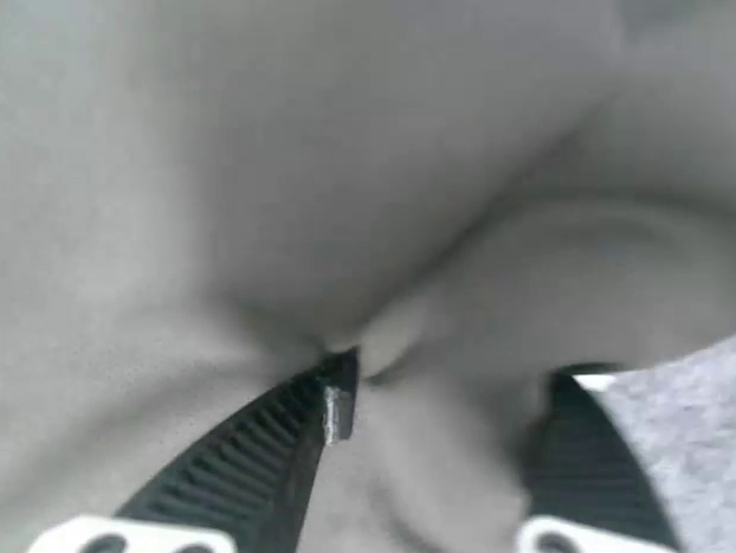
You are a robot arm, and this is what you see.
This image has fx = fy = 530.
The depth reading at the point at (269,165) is 11.0 centimeters.
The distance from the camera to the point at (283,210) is 11.4 centimeters.
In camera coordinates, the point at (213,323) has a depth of 12.4 centimeters.
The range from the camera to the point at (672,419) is 11.4 centimeters.
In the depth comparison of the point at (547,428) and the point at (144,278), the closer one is the point at (547,428).
